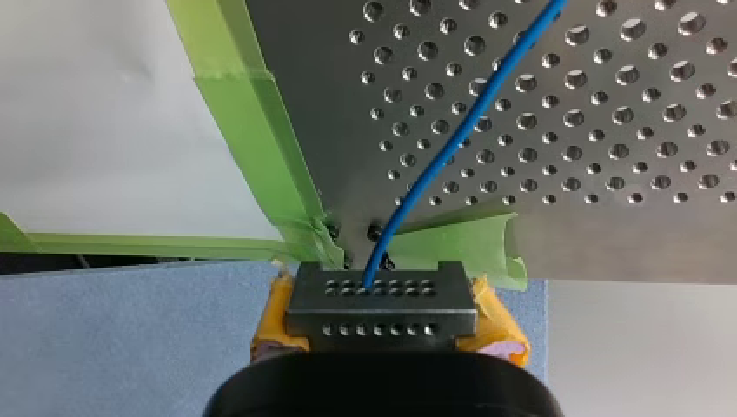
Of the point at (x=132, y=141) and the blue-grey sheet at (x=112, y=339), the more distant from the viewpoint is the blue-grey sheet at (x=112, y=339).
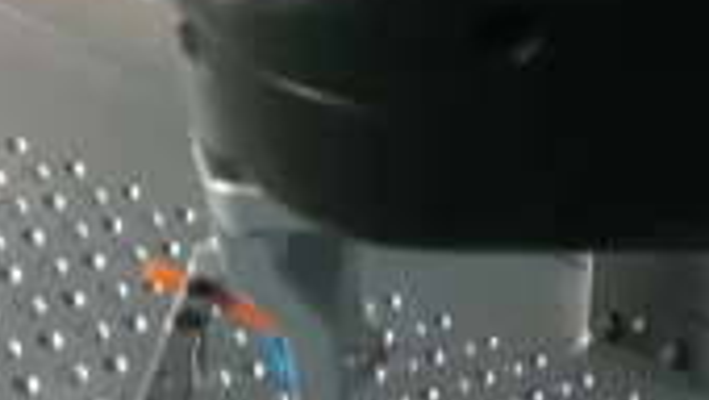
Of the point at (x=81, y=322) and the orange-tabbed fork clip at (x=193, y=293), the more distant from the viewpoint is the point at (x=81, y=322).
